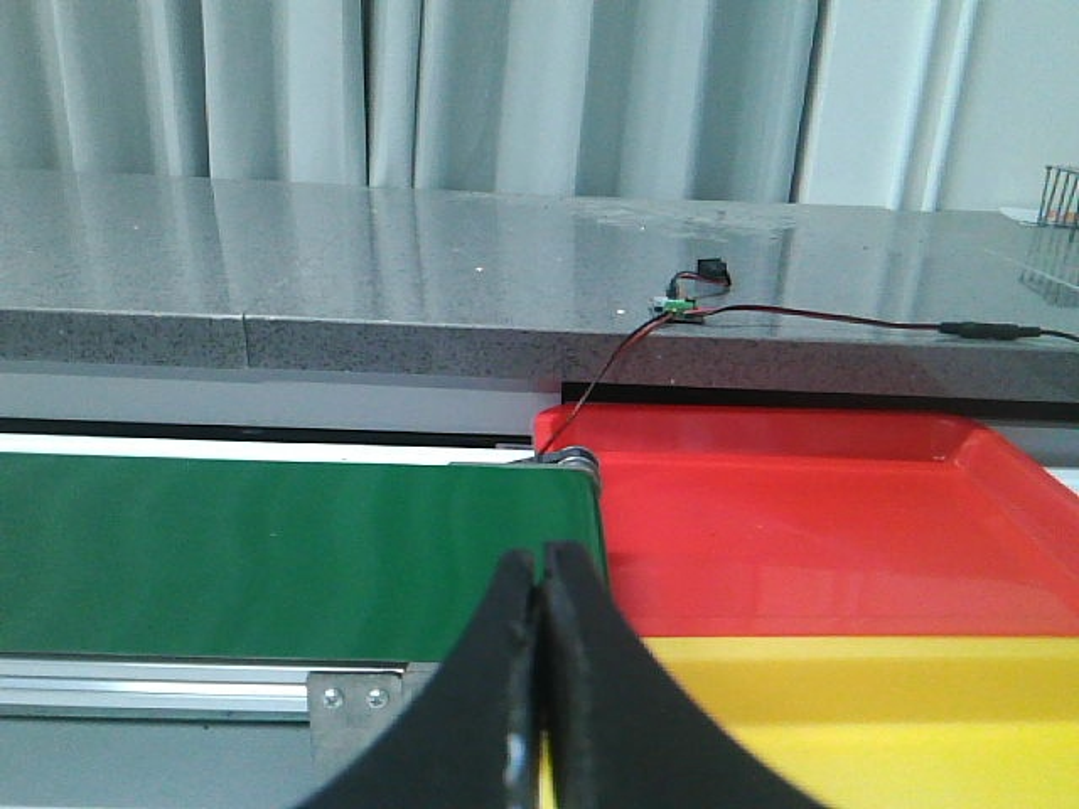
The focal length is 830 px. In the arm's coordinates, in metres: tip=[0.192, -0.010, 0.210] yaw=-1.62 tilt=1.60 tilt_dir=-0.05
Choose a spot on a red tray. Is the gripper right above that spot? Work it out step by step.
Red tray: at (811, 523)
Where the gripper would land: below the picture
Error right in the picture ≈ 0.172 m
Error up in the picture ≈ 0.366 m
Picture right, in the arm's axes = (cos(yaw), sin(yaw)) = (cos(-1.62), sin(-1.62)) = (-0.049, -0.999)
Picture up, in the arm's axes = (-sin(yaw), cos(yaw)) = (0.999, -0.049)
Move = error right · picture right + error up · picture up = 0.172 · (-0.049, -0.999) + 0.366 · (0.999, -0.049) = (0.357, -0.190) m
Goal = tip + move = (0.192, -0.010) + (0.357, -0.190) = (0.549, -0.200) m
Length of the move = √(0.357² + (-0.190)²) = 0.404 m
Lined up (within 0.02 m)? 0.404 ≥ 0.02, so no
